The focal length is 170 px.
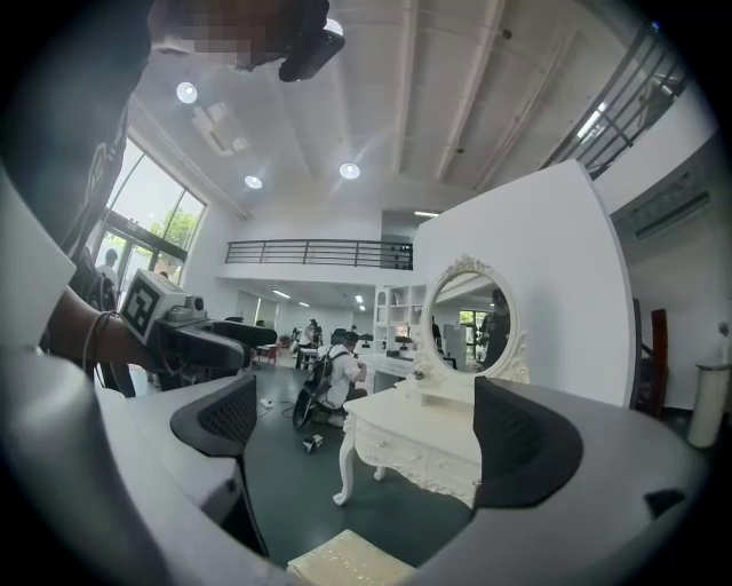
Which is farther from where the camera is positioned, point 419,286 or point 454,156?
point 454,156

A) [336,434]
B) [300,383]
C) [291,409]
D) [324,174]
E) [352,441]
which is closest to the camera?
[352,441]

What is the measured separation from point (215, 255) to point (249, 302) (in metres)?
2.206

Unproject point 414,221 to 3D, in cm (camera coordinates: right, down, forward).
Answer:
(154.7, -228.3, 509.3)

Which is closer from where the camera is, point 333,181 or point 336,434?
point 336,434

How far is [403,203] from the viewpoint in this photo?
4.989m

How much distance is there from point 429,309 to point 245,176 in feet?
20.338

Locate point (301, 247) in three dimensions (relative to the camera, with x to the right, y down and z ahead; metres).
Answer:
(-1.878, -1.348, 4.787)

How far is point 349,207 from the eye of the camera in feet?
16.582

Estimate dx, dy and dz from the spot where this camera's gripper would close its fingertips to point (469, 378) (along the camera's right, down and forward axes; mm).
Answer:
(611, 438, 749)

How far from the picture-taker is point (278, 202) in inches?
199.64

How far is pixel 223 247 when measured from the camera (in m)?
4.575

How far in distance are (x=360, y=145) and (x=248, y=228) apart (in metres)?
4.293

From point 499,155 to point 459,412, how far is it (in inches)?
249.02

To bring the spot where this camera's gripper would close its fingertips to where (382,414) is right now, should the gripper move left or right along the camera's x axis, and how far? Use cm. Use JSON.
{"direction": "right", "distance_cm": 9.8}

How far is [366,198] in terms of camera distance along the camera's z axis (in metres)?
5.113

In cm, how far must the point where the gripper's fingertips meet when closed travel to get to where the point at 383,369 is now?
259.8

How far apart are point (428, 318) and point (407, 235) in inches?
176.46

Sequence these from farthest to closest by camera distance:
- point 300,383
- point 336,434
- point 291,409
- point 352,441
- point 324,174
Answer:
1. point 324,174
2. point 300,383
3. point 291,409
4. point 336,434
5. point 352,441

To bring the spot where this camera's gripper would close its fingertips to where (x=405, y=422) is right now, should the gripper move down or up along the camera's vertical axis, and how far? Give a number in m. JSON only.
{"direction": "down", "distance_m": 0.587}

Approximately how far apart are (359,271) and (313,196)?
3.031m

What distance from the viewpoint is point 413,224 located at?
508.3 cm

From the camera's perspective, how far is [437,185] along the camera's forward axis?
199.52 inches

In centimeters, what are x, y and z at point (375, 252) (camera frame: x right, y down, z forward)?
(29.1, -118.6, 484.2)

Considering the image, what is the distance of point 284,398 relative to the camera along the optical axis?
250.9 cm

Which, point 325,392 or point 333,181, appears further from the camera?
point 333,181

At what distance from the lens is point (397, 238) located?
501.4 cm
